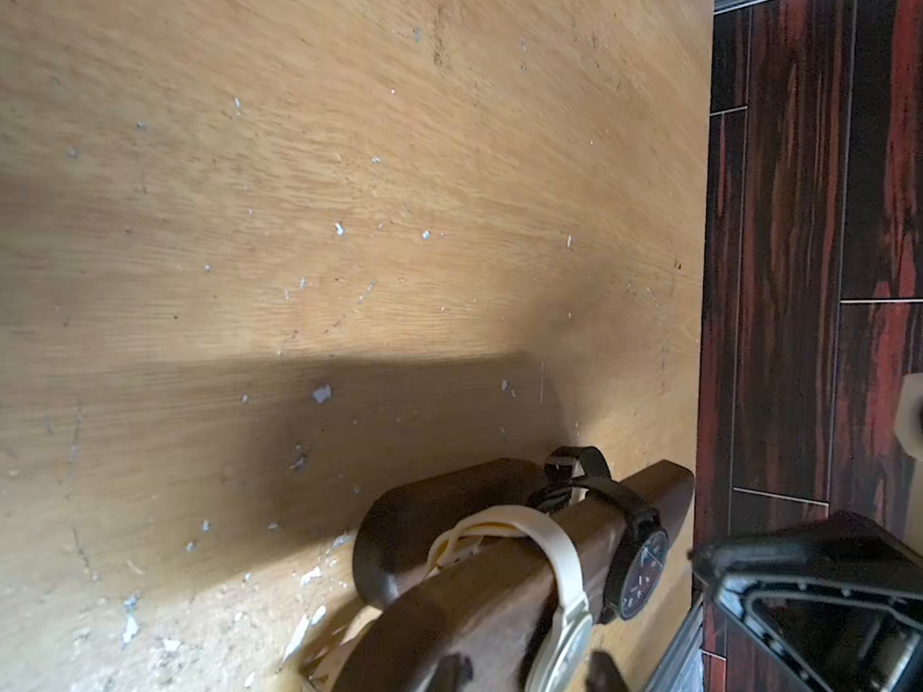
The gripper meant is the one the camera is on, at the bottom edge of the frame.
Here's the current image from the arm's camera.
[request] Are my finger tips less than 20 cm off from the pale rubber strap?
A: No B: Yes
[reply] B
